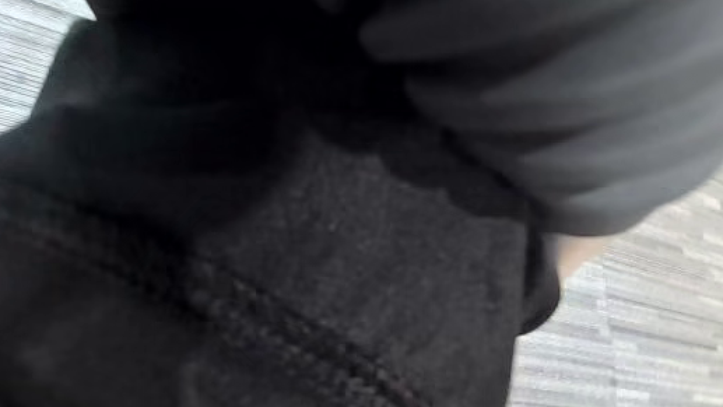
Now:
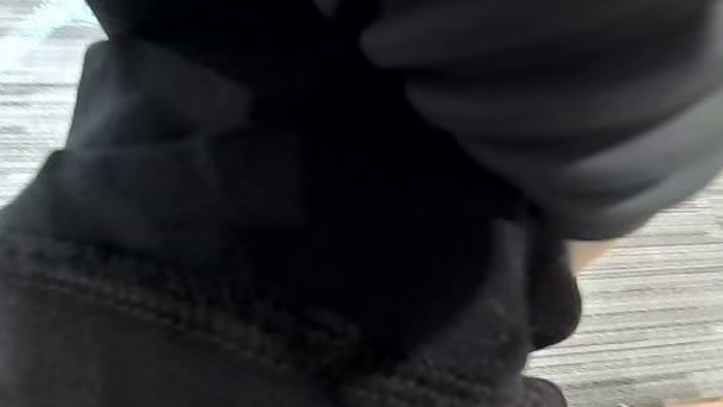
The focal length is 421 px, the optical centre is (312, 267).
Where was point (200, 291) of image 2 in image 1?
moved
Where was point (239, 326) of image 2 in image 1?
moved
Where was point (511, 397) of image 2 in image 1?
on the gripper
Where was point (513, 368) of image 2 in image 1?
on the gripper
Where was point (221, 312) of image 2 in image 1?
moved
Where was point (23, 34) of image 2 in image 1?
out of view
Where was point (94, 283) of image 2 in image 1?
on the gripper
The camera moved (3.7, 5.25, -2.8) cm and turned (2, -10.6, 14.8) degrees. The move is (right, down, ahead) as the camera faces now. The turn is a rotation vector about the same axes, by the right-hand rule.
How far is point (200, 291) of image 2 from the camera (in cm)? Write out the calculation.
Same point in image 1: it moved, so can't triangulate
Depth ≈ 6.3 cm
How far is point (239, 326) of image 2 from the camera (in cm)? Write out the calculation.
Same point in image 1: it moved, so can't triangulate
Depth ≈ 6.3 cm
